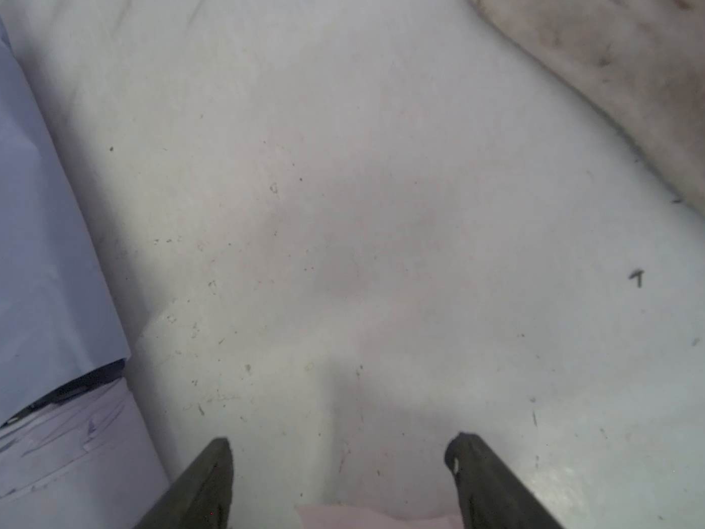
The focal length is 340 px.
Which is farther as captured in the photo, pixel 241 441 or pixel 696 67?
pixel 241 441

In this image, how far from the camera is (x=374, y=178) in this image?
136mm

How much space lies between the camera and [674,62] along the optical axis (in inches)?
4.37

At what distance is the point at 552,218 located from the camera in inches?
4.88

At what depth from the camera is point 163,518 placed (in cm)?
6.6

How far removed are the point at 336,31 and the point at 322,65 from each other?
14mm

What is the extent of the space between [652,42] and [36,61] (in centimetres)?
26.7

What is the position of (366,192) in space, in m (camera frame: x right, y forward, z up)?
(0.005, 0.137, 0.027)

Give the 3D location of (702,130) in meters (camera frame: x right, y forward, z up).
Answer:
(0.109, 0.109, 0.039)

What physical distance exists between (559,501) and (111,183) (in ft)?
0.740

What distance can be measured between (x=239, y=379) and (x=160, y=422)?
46 mm

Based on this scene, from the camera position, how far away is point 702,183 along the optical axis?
109mm

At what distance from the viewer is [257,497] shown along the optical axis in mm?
146

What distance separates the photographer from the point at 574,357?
0.404 feet

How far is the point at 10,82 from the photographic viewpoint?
0.148 metres

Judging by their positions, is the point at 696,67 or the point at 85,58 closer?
the point at 696,67

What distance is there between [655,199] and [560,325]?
0.163ft

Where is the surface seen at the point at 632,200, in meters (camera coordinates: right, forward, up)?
(0.095, 0.119, 0.020)

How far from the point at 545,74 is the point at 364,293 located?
0.099 meters

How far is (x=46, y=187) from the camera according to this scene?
0.140 meters

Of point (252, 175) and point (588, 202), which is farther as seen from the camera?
point (252, 175)
